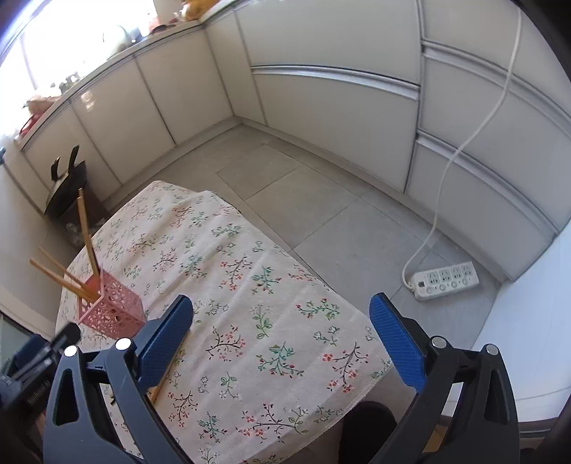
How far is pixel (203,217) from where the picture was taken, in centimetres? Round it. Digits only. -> 40
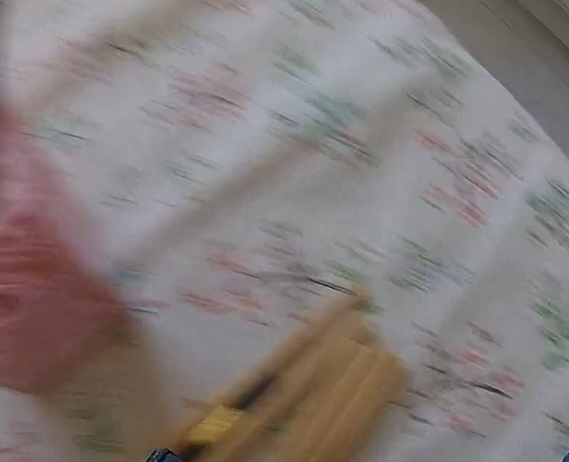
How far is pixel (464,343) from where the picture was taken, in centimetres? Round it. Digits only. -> 18
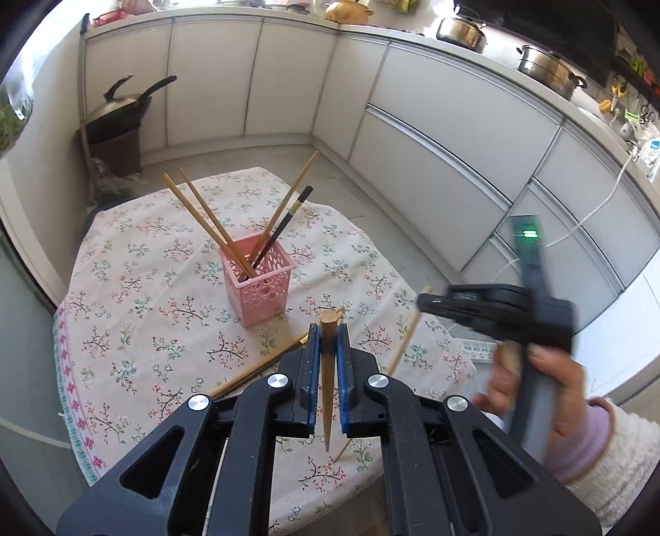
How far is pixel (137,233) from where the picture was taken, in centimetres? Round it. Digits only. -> 37
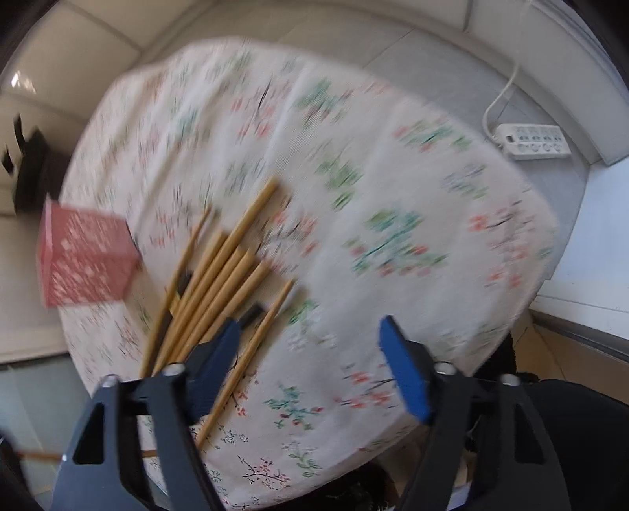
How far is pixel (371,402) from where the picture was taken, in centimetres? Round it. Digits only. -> 13
